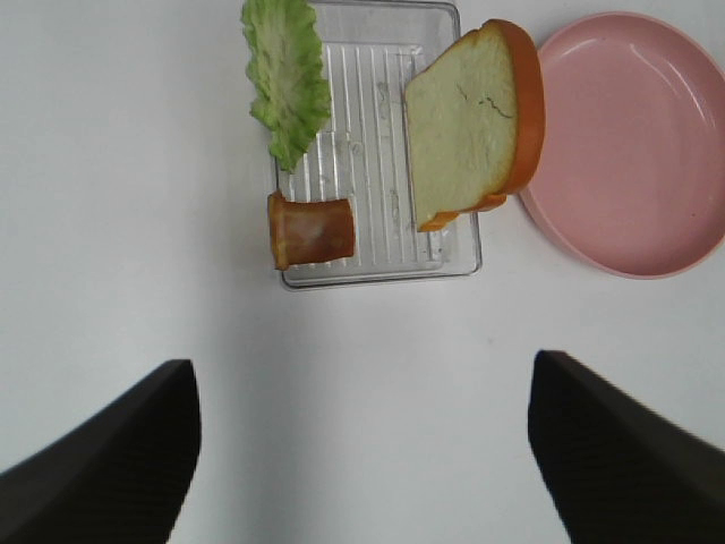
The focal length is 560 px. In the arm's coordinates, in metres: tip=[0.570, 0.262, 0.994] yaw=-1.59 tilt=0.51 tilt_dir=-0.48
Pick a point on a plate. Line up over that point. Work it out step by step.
Plate: pixel (625, 192)
Where the gripper would land: (255, 326)
Offset right in the image ≈ 0.290 m
Offset up in the image ≈ 0.110 m
Image right, in the arm's axes = (cos(yaw), sin(yaw)) = (cos(-1.59), sin(-1.59)) = (-0.019, -1.000)
Image up, in the arm's axes = (-sin(yaw), cos(yaw)) = (1.000, -0.019)
Move = offset right × image right + offset up × image up = 0.290 × (-0.019, -1.000) + 0.110 × (1.000, -0.019) = (0.104, -0.292) m
New position = tip + move = (0.570, 0.262) + (0.104, -0.292) = (0.674, -0.030) m
Distance to move = √(0.104² + (-0.292)²) = 0.310 m
Lined up before the move (within 0.02 m)? 0.310 ≥ 0.02, so no
